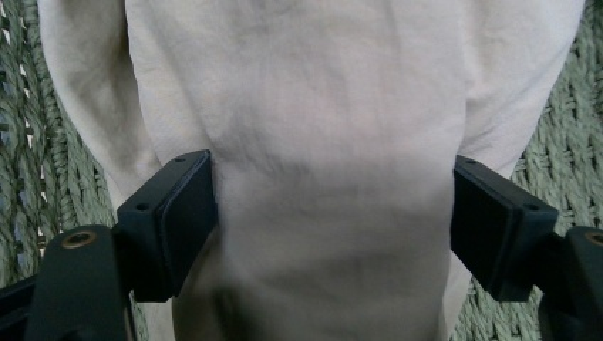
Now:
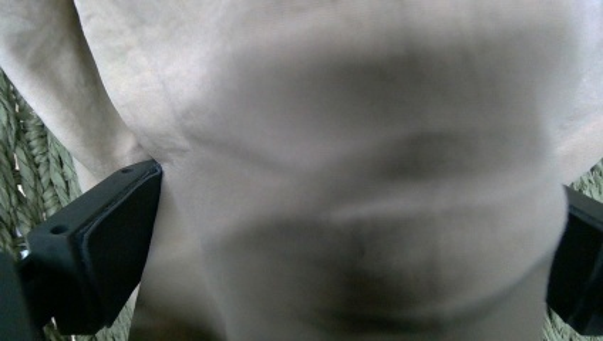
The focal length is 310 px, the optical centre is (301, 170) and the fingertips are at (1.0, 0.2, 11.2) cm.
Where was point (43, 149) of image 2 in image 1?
[63, 163]
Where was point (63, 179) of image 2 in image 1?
[79, 188]
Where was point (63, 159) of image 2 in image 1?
[80, 171]
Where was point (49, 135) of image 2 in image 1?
[69, 150]
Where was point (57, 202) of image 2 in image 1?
[71, 208]
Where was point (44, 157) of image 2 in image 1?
[64, 169]
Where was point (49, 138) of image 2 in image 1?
[69, 153]
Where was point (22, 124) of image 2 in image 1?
[48, 140]
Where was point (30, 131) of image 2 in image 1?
[55, 146]
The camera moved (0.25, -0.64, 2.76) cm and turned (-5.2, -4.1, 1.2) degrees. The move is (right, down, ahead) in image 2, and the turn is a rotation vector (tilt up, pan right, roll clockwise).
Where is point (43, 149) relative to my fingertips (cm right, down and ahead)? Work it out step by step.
Same point in image 1: (63, 163)
Lens distortion: small
Corrected for the turn = (63, 163) rotated by (5.2, 4.1, -1.2) degrees = (95, 140)
Disparity in x = 95 - 43 = 52 px
Pixels from centre = 95 - 301 = -206 px
Depth = (focal length · move right - pixels from centre · move ahead) / disparity = (310 · 0.25 - (-206) · 2.76) / 52 = (77.5 - (-568.56)) / 52 = 646.06 / 52 = 12.4 cm
Right of the camera ≈ -10.5 cm
Down from the camera ≈ -0.9 cm
Offset = (right, down, depth) - fingertips = (-10.5, -0.9, 12.4) - (1.0, 0.2, 11.2) = (-11.5, -1.1, 1.2) cm
Between the fingers? no
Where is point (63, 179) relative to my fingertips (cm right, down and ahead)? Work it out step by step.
Same point in image 1: (79, 188)
Lens distortion: small
Corrected for the turn = (79, 188) rotated by (5.2, 4.1, -1.2) degrees = (111, 164)
Disparity in x = 111 - 63 = 48 px
Pixels from centre = 111 - 301 = -190 px
Depth = (focal length · move right - pixels from centre · move ahead) / disparity = (310 · 0.25 - (-190) · 2.76) / 48 = (77.5 - (-524.4)) / 48 = 601.9 / 48 = 12.5 cm
Right of the camera = (x - centre x) · depth / focal length = (63 - 301) · 12.5 / 310 = -9.6 cm
Down from the camera = (y - centre y) · depth / focal length = (179 - 170) · 12.5 / 310 = 0.4 cm
Offset = (right, down, depth) - fingertips = (-9.6, 0.4, 12.5) - (1.0, 0.2, 11.2) = (-10.6, 0.2, 1.3) cm
Between the fingers? no
